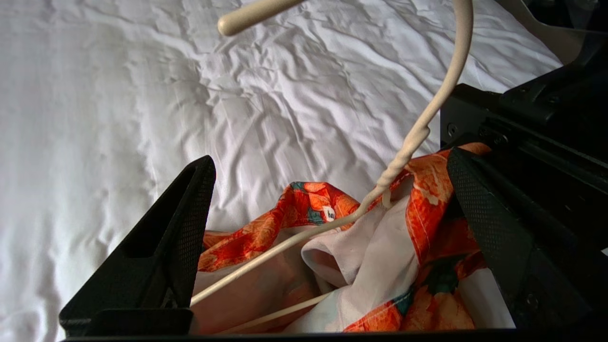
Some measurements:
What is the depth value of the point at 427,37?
Approx. 624 millimeters.
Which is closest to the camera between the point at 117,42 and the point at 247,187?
The point at 247,187.
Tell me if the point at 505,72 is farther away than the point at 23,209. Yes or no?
Yes.
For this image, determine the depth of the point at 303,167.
Approx. 479 millimeters.
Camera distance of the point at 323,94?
Approx. 548 millimeters.
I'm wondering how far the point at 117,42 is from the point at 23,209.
Approx. 354 millimeters.
